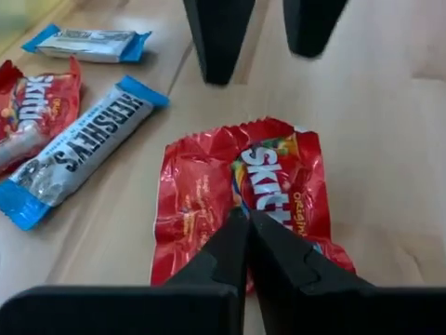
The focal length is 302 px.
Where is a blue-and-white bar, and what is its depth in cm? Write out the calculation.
Location: (74, 140)
Edges: (3, 212), (154, 91)
Span in the image = √((154 − 3)² + (212 − 91)²) = 193 px
Physical span ≈ 9.2 cm
Depth = focal length × physical span ÷ span in the image = 302 × 9.2 ÷ 193 = 14.4 cm
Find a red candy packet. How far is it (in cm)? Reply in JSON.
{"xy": [237, 201], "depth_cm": 11.1}
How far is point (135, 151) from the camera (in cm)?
15.2
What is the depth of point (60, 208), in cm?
13.6
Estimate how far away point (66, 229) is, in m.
0.129
